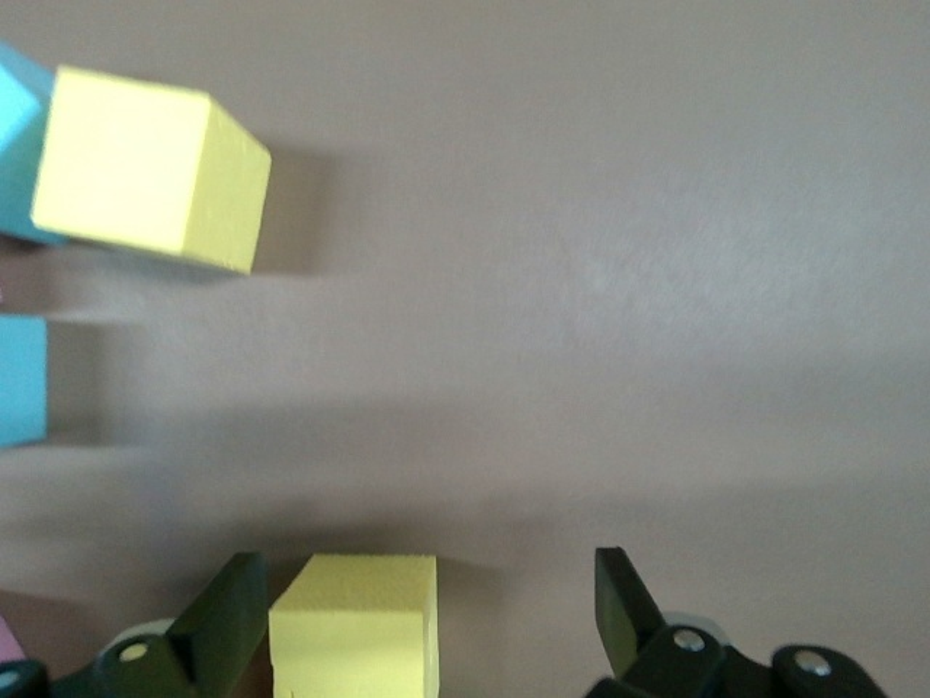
Tell me the sideways distance I'd have to cover to line up with the yellow block at (147, 167). Report lengths in meters. -> left 0.110
How much does the wrist need to advance for the fingertips to be even with the yellow block at (147, 167)? Report lengths in meters. Number only. -> 0.062
How far should the fingers shift up or down, in the wrist frame, to be in line with the yellow block at (147, 167)? Report lengths in meters. -> up 0.123
